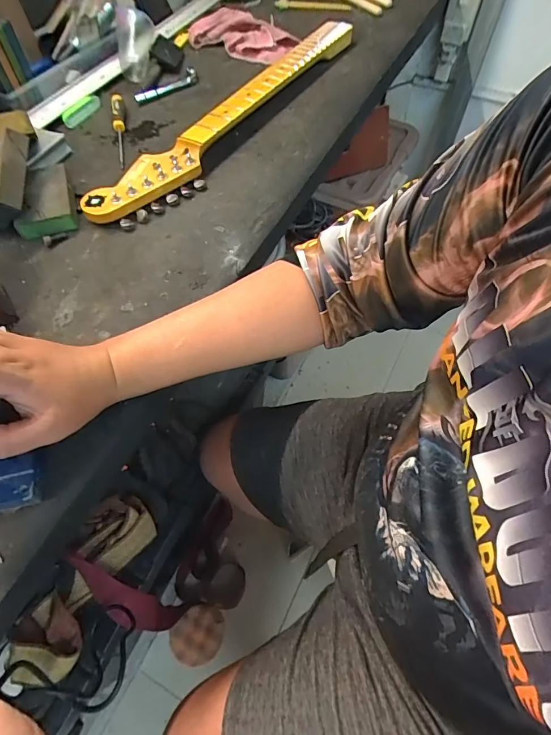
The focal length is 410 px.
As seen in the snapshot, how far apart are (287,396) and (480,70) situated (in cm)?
103.4

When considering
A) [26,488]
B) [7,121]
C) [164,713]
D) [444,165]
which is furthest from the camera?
[164,713]

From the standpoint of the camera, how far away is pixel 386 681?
41.0cm

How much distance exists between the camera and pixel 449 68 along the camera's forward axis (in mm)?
1123

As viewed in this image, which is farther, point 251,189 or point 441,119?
point 441,119

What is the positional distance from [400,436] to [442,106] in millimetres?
1230

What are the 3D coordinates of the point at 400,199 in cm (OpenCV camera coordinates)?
(10.8, -14.4, 35.5)

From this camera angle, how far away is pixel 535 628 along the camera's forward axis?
206 mm

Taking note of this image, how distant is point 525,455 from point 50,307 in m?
0.48

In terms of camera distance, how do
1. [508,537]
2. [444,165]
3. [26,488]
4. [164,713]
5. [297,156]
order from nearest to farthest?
[508,537] → [444,165] → [26,488] → [297,156] → [164,713]

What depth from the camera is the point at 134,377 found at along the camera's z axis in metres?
0.38

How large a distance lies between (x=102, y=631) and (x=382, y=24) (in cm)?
124.7

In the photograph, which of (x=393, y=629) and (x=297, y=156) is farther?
(x=297, y=156)

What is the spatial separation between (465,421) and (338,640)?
1.035 feet

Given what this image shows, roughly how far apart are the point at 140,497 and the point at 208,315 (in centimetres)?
43.8

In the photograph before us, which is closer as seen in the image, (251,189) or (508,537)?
(508,537)

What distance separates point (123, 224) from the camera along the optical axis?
531 mm

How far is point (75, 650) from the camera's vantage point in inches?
22.98

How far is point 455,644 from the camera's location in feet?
1.02

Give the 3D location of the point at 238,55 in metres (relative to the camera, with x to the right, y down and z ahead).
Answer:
(-0.068, -0.585, 0.771)

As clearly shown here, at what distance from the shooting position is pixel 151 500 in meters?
0.70

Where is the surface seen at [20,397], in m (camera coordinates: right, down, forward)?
(-0.193, 0.023, 0.312)

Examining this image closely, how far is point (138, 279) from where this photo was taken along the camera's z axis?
49.5cm
